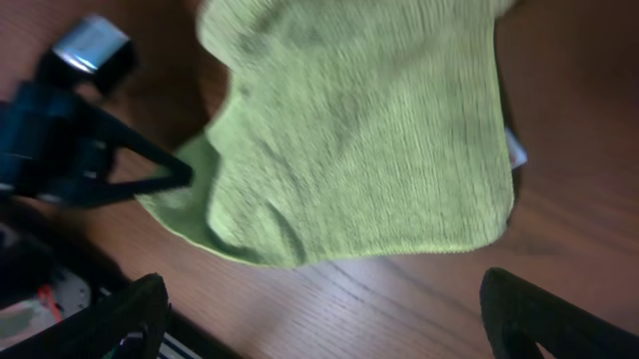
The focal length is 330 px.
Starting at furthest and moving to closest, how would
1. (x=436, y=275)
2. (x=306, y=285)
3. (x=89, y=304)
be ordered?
1. (x=89, y=304)
2. (x=306, y=285)
3. (x=436, y=275)

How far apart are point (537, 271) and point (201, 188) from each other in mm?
235

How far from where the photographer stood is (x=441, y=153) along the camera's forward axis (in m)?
0.200

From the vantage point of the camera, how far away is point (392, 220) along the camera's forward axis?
218 millimetres

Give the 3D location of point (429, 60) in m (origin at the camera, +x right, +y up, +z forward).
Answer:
(0.068, 0.071, 0.195)

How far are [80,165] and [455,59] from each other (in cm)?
24.5

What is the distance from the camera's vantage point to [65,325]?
0.064 meters

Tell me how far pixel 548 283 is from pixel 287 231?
16.8 centimetres

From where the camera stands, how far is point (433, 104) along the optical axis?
7.79 inches

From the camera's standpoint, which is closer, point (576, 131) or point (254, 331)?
point (576, 131)

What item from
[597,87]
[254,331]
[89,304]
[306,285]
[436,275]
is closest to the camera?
[597,87]

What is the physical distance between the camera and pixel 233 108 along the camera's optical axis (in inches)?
9.11

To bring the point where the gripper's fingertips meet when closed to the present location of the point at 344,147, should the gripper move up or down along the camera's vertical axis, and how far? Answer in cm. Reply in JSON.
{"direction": "up", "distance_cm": 5.6}

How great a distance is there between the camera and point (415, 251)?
215 mm

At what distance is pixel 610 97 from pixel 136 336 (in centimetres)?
22.9

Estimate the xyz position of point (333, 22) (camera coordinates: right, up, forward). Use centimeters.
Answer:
(1.1, 9.9, 20.5)

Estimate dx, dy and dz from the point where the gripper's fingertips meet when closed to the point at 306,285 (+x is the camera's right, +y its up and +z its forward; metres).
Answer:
(-0.008, -0.049, 0.158)

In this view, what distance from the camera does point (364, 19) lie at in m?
0.200

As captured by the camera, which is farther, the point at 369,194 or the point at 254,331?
the point at 254,331

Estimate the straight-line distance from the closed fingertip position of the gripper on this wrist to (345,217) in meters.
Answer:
0.138

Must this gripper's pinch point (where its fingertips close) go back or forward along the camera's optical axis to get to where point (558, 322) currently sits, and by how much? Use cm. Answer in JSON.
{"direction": "back", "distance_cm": 3.0}

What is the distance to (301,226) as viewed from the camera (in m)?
0.244

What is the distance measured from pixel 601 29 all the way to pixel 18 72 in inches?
20.31

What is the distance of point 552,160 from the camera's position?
178 mm

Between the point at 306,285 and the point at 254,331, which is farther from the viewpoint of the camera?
the point at 254,331

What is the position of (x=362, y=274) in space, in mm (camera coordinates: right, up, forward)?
(33, -70, 233)

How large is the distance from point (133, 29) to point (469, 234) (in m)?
0.317
